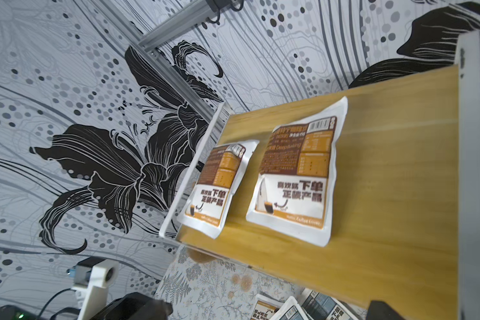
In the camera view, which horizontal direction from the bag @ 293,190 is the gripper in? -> left
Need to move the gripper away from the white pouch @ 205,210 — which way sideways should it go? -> right
